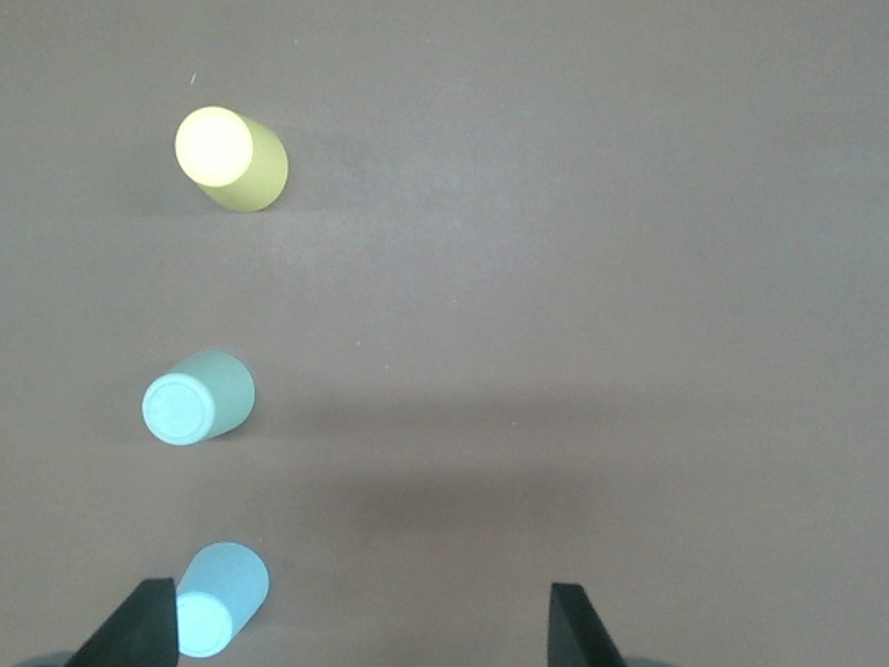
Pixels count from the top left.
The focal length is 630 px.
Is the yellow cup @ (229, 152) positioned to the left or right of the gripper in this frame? left
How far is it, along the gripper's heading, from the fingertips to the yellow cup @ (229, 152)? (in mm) 309
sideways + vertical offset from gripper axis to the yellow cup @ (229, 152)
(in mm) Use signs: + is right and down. (-117, -179)
